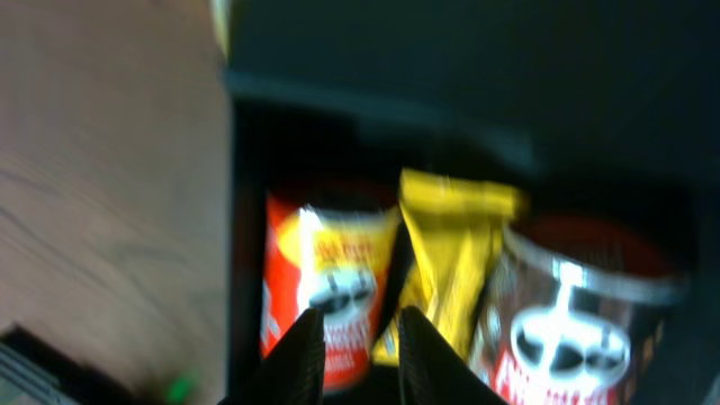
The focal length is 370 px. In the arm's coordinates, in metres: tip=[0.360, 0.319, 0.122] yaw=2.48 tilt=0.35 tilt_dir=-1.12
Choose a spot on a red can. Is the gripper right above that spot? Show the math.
Red can: pixel (333, 219)
Where the gripper would land: (416, 224)
Offset right in the picture ≈ -0.034 m
Offset up in the picture ≈ 0.006 m
Picture right, in the arm's axes = (cos(yaw), sin(yaw)) = (cos(2.48), sin(2.48)) = (-0.789, 0.614)
Picture up, in the arm's axes = (-sin(yaw), cos(yaw)) = (-0.614, -0.789)
Move = offset right * picture right + offset up * picture up = -0.034 * (-0.789, 0.614) + 0.006 * (-0.614, -0.789) = (0.023, -0.026) m
New position = tip + move = (0.360, 0.319) + (0.023, -0.026) = (0.383, 0.293) m
Distance to move = sqrt(0.023^2 + (-0.026)^2) = 0.035 m
Lined up (within 0.02 m)? 0.035 >= 0.02, so no
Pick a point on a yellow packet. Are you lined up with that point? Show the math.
Yellow packet: pixel (458, 212)
Where the gripper would land: (416, 224)
Offset right in the picture ≈ 0.018 m
Offset up in the picture ≈ 0.004 m
Picture right, in the arm's axes = (cos(yaw), sin(yaw)) = (cos(2.48), sin(2.48)) = (-0.789, 0.614)
Picture up, in the arm's axes = (-sin(yaw), cos(yaw)) = (-0.614, -0.789)
Move = offset right * picture right + offset up * picture up = 0.018 * (-0.789, 0.614) + 0.004 * (-0.614, -0.789) = (-0.017, 0.008) m
New position = tip + move = (0.360, 0.319) + (-0.017, 0.008) = (0.343, 0.327) m
Distance to move = sqrt((-0.017)^2 + 0.008^2) = 0.019 m
Lined up (within 0.02 m)? 0.019 < 0.02, so yes
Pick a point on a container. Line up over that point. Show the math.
Container: pixel (586, 287)
Where the gripper would land: (416, 224)
Offset right in the picture ≈ 0.069 m
Offset up in the picture ≈ -0.009 m
Picture right, in the arm's axes = (cos(yaw), sin(yaw)) = (cos(2.48), sin(2.48)) = (-0.789, 0.614)
Picture up, in the arm's axes = (-sin(yaw), cos(yaw)) = (-0.614, -0.789)
Move = offset right * picture right + offset up * picture up = 0.069 * (-0.789, 0.614) + (-0.009) * (-0.614, -0.789) = (-0.049, 0.049) m
New position = tip + move = (0.360, 0.319) + (-0.049, 0.049) = (0.311, 0.368) m
Distance to move = sqrt((-0.049)^2 + 0.049^2) = 0.069 m
Lined up already (within 0.02 m)? 0.069 >= 0.02, so no
